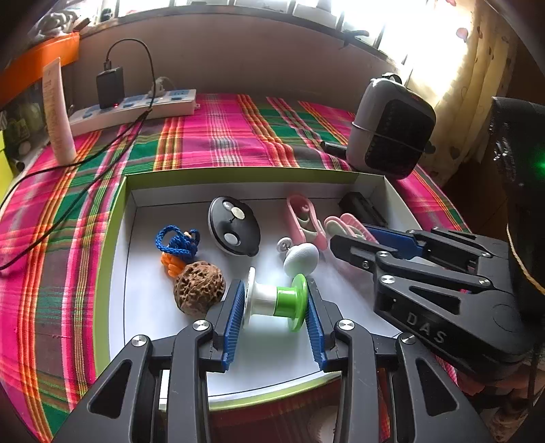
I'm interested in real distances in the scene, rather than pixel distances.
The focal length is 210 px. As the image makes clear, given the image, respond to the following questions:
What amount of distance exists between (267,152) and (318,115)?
23.4 cm

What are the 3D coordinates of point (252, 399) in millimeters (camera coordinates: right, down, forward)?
(-8, 70, 66)

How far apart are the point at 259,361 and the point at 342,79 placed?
63.4 centimetres

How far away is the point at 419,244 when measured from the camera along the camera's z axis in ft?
0.397

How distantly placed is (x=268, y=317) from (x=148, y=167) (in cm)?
18.1

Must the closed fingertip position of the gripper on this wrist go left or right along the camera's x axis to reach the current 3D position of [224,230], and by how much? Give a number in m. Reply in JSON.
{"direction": "left", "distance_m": 0.030}

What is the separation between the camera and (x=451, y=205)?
0.300 metres

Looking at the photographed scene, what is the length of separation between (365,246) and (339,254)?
22 millimetres

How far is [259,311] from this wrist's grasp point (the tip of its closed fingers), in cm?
3.1

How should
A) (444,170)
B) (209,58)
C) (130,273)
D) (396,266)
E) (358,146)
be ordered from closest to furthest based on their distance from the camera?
(396,266) → (130,273) → (358,146) → (209,58) → (444,170)

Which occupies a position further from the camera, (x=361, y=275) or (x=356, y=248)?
(x=361, y=275)

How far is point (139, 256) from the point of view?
4.93 inches

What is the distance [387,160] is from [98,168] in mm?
353

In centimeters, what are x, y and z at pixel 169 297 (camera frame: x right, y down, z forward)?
(-6.4, 4.1, 11.5)

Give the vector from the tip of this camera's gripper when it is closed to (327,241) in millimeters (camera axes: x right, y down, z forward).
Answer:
(41, -27, 21)

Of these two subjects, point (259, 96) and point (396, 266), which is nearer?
point (396, 266)

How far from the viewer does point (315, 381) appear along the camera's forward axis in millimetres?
76

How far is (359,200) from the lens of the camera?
0.589 ft

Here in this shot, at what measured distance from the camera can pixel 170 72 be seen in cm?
33.4

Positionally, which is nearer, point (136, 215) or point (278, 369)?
point (278, 369)

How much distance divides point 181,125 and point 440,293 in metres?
0.323

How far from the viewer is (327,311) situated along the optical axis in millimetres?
87

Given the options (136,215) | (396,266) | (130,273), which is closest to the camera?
(396,266)

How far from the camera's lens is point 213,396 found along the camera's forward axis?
0.280ft

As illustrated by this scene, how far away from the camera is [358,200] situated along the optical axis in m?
0.180

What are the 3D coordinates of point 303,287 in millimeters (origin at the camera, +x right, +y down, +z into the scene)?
(16, 28, 103)

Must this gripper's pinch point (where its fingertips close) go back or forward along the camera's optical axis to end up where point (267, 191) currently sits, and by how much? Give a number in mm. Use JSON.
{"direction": "forward", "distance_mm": 44}
